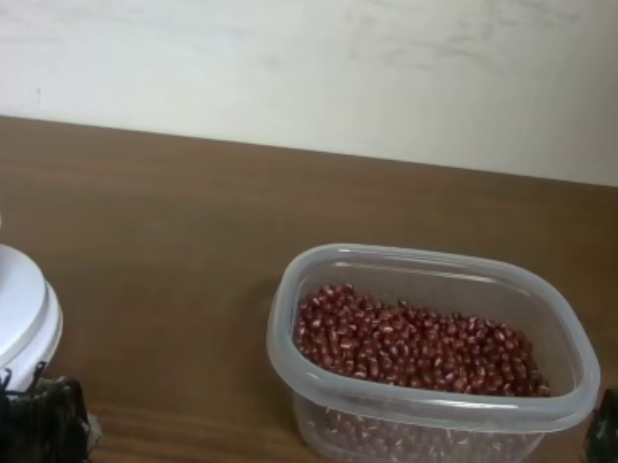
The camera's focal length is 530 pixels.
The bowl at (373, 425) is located 16 centimeters from the end effector's fingertips.
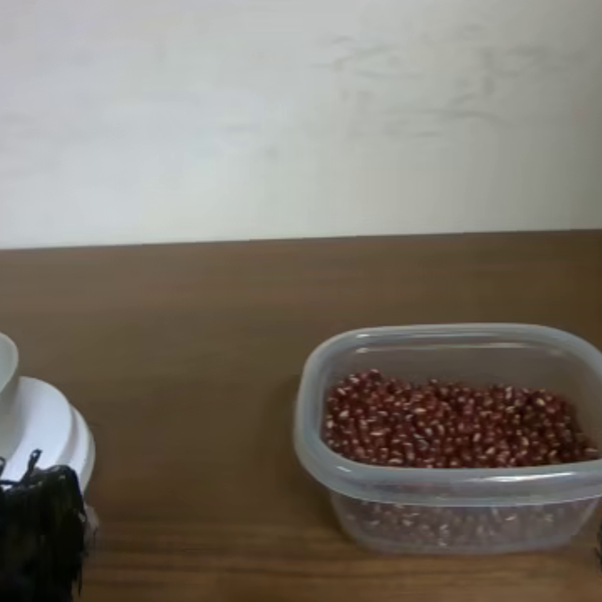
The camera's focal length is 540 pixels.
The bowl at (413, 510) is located 16 centimeters from the end effector's fingertips.
